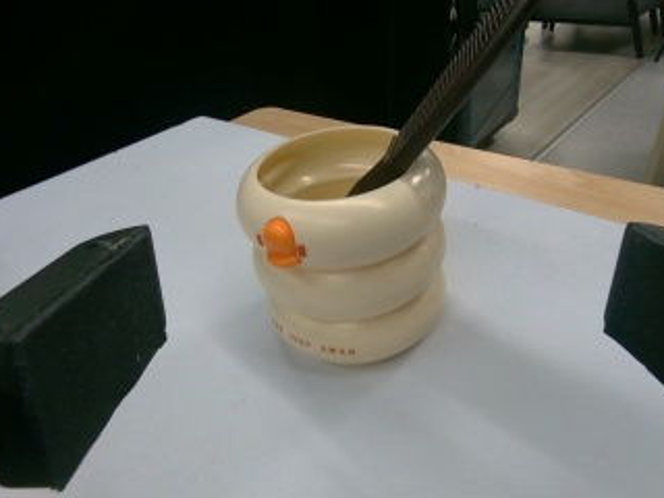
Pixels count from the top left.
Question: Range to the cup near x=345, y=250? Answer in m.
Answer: The depth is 0.191 metres.

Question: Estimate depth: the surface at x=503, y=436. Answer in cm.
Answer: 19.7 centimetres.

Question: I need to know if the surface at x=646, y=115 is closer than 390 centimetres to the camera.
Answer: Yes

